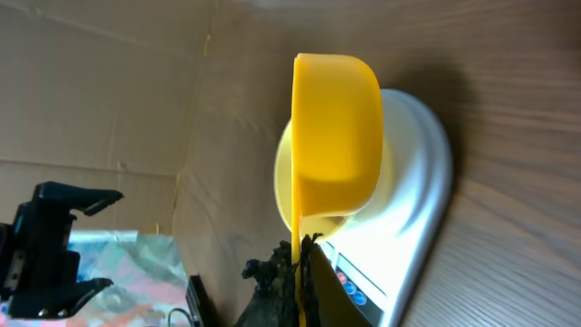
Between pixel [423, 198] and pixel [222, 193], the one more in the foreground is pixel [423, 198].
Between pixel [229, 43] and pixel [282, 103], the one more in the foreground is pixel [282, 103].
Between pixel [373, 312] and pixel [266, 224], the one more in the foreground is pixel [373, 312].
Pixel [371, 267] sits 0.260m from the camera.
The Euclidean distance from pixel [266, 224] to pixel [373, 312] measures 0.240m.
